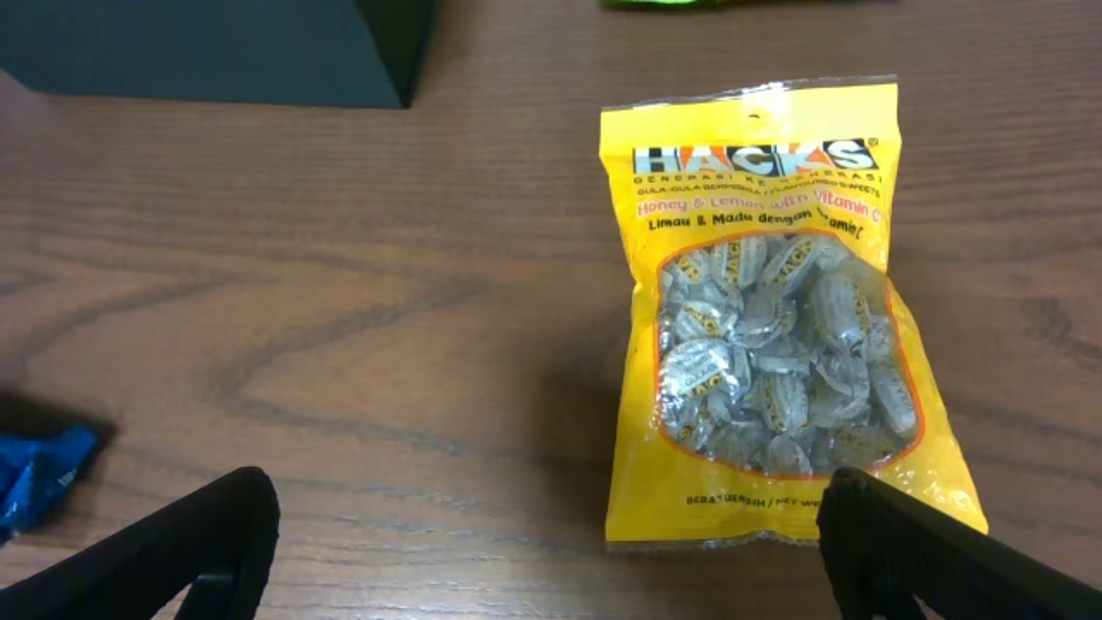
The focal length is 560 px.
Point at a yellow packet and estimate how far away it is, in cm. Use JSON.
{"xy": [782, 388], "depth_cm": 17.6}
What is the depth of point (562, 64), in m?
0.27
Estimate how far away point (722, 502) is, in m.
0.17
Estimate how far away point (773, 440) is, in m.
0.17
